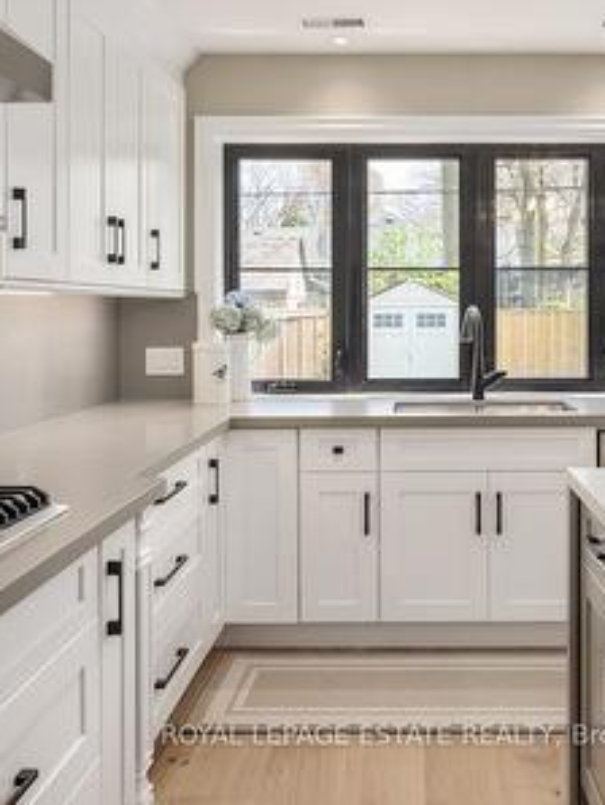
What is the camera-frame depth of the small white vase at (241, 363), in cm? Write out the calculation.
Edges: (239, 333), (239, 401)
Real size across the line of sight ~ 28.7 cm
Size in pixels = 401 - 333 = 68 px
Focal length ~ 920 px
Distance = focal length * real size / size in pixels = 920 * 28.7 / 68 = 388.3 cm
